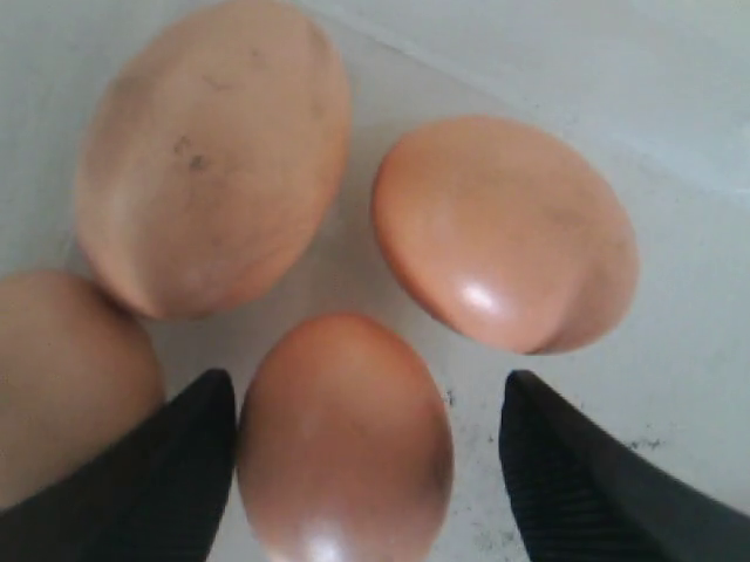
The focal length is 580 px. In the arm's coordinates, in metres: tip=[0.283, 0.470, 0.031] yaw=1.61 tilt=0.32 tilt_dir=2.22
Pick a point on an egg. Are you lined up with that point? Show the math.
Egg: pixel (345, 471)
Spot straight below the gripper: (370, 409)
Offset right in the image ≈ -0.011 m
Offset up in the image ≈ 0.001 m
Image right, in the arm's axes = (cos(yaw), sin(yaw)) = (cos(1.61), sin(1.61)) = (-0.039, 0.999)
Image up, in the arm's axes = (-sin(yaw), cos(yaw)) = (-0.999, -0.039)
Move = offset right × image right + offset up × image up = -0.011 × (-0.039, 0.999) + 0.001 × (-0.999, -0.039) = (-0.001, -0.011) m
Target = tip + move = (0.283, 0.470) + (-0.001, -0.011) = (0.282, 0.459) m
Distance to move = √((-0.001)² + (-0.011)²) = 0.011 m
Lined up (within 0.02 m)? 0.011 < 0.02, so yes
